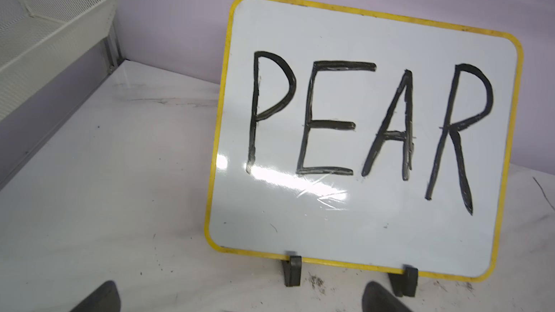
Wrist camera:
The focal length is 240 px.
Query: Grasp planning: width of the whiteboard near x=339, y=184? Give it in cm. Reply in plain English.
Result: For the whiteboard near x=339, y=184, the width is 35.1 centimetres.
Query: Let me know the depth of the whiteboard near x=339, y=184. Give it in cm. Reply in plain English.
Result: Relative to the camera, the whiteboard near x=339, y=184 sits at a depth of 28.2 centimetres.
